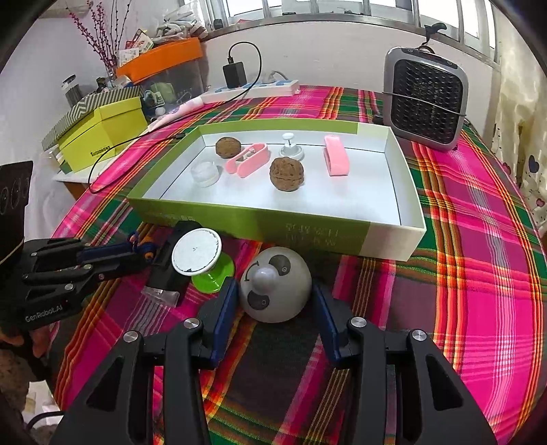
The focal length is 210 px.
Of the heater and the panda dome, which is a longer way from the camera? the heater
For a two-finger grasp, how wide is the panda dome? In centimetres, please. roughly 3.9 cm
dist the heater at column 426, row 102 to the panda dome at column 275, row 284? In centimetres, please. roughly 26.6 cm
